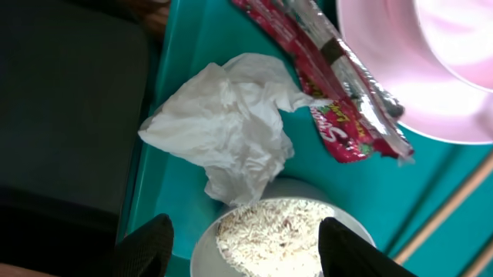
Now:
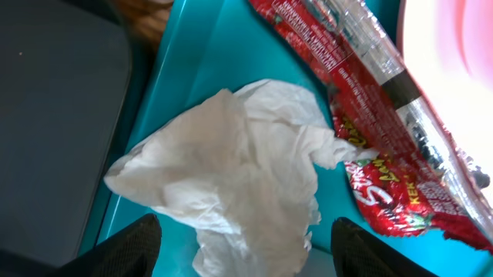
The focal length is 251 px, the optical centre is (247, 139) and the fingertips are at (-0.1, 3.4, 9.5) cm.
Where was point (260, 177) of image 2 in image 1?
[243, 122]
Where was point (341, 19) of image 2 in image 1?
[289, 4]
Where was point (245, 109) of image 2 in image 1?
[229, 76]
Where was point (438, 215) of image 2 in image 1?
[375, 141]
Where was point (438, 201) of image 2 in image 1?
[373, 131]
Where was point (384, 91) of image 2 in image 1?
[323, 54]
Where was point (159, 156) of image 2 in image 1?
[174, 112]
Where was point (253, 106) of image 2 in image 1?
[236, 73]
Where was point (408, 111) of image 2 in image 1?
[338, 66]
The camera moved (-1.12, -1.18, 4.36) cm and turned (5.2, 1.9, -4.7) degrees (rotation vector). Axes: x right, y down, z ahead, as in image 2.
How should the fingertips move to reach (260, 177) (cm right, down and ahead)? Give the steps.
Same point in image 1: (243, 122)
Lens distortion: small
With the camera's turn undone = (243, 122) rotated by (-5.2, -1.9, 4.7) degrees = (235, 144)
Parallax in y = 144 - 177 = -33 px
Pixels from centre = 144 - 139 = 5 px
Depth = (focal length × move down - pixels from centre × move ahead) / parallax = (251 × (-1.18) - 5 × 4.36) / (-33) = (-296.18 - 21.8) / (-33) = -317.98 / (-33) = 9.6 cm
Right of the camera = (x - centre x) × depth / focal length = (260 - 247) × 9.6 / 251 = 0.5 cm
Down from the camera = (y - centre y) × depth / focal length = (177 - 139) × 9.6 / 251 = 1.5 cm
From the fingertips = (right, down, depth) - fingertips = (0.5, 1.5, 9.6) - (-0.1, 3.4, 9.5) = (0.6, -1.9, 0.1) cm
If I closed now, would that point be between the fingertips? maybe
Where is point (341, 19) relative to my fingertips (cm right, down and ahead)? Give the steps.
Same point in image 1: (289, 4)
Lens distortion: small
With the camera's turn undone = (289, 4) rotated by (-5.2, -1.9, 4.7) degrees = (288, 36)
Parallax in x = 288 - 341 = -53 px
Pixels from centre = 288 - 247 = 41 px
Depth = (focal length × move right - pixels from centre × move ahead) / parallax = (251 × (-1.12) - 41 × 4.36) / (-53) = (-281.12 - 178.76) / (-53) = -459.88 / (-53) = 8.7 cm
Right of the camera = (x - centre x) × depth / focal length = (341 - 247) × 8.7 / 251 = 3.3 cm
Down from the camera = (y - centre y) × depth / focal length = (19 - 139) × 8.7 / 251 = -4.2 cm
From the fingertips = (right, down, depth) - fingertips = (3.3, -4.2, 8.7) - (-0.1, 3.4, 9.5) = (3.4, -7.6, -0.8) cm
If I closed now, would that point be between the fingertips? no
